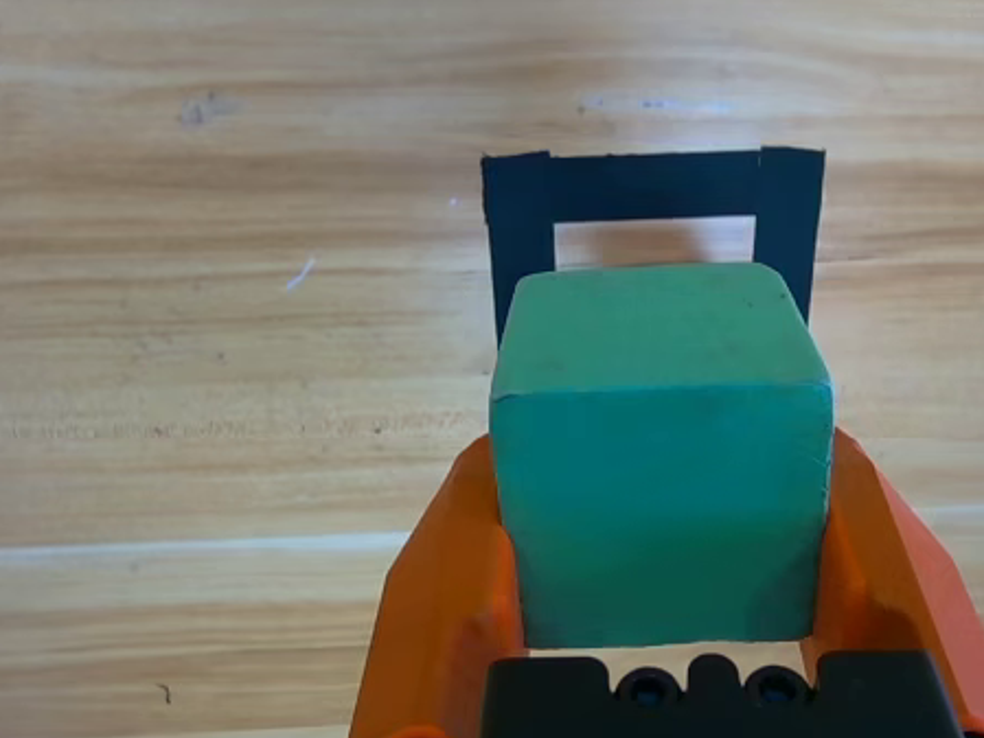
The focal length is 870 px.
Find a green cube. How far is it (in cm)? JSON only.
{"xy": [662, 408], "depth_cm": 10.6}
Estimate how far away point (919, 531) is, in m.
0.111
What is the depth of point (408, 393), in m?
0.285
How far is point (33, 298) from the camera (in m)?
0.263
